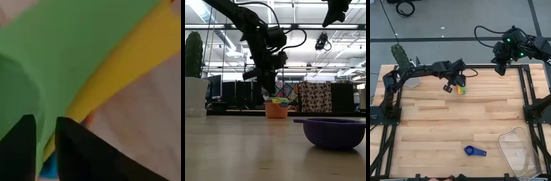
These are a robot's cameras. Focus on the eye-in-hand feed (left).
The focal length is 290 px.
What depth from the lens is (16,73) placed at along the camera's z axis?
13.2cm

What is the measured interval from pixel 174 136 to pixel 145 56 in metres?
0.082

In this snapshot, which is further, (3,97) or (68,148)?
(3,97)

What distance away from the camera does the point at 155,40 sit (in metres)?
0.120

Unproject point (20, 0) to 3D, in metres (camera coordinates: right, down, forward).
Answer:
(-0.045, -0.059, 0.182)

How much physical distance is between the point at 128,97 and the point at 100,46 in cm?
7.6

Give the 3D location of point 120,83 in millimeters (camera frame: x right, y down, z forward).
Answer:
(11, -3, 123)

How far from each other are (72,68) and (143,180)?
0.061 metres

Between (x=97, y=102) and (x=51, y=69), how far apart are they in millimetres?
24

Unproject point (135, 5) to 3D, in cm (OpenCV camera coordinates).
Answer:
(1.6, -3.2, 11.5)

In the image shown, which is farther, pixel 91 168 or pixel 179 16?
pixel 179 16

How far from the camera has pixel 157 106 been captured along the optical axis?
0.185 metres

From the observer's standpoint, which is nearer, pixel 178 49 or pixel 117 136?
pixel 178 49

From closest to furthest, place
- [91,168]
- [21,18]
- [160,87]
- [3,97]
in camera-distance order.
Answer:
[91,168], [21,18], [3,97], [160,87]

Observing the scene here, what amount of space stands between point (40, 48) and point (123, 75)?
3.5 centimetres

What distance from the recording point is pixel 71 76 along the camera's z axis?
0.381 ft

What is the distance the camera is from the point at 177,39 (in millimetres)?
122

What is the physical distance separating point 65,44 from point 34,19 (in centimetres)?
1.6

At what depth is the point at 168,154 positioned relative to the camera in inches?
7.47

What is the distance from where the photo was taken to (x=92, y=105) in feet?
0.404

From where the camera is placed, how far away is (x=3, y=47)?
115 millimetres

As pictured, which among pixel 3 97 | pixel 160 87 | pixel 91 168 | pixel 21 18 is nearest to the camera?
pixel 91 168

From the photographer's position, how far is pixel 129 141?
0.192m
